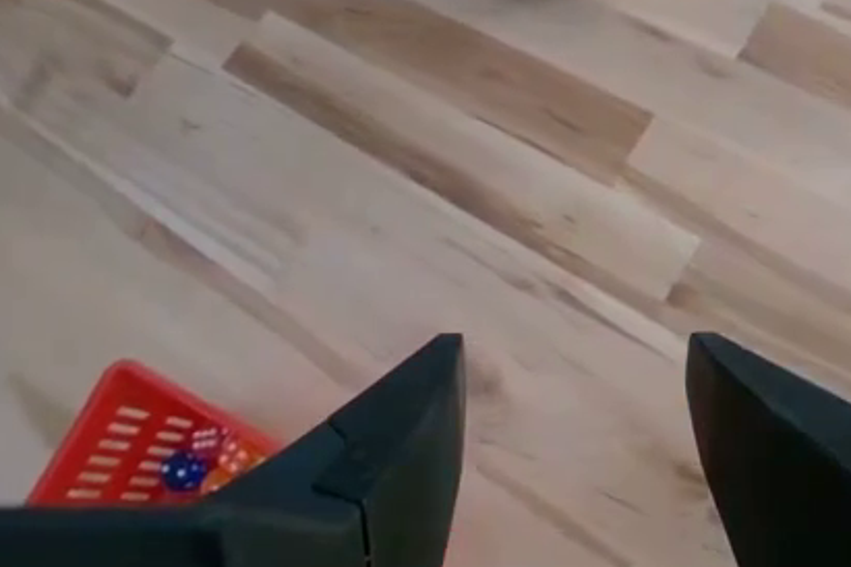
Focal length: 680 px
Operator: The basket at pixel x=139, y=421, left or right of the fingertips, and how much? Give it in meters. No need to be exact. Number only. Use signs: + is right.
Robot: -0.17
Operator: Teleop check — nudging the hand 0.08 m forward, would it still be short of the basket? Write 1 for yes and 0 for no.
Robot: 1
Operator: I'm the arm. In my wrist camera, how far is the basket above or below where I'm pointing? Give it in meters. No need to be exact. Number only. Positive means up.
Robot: -0.11
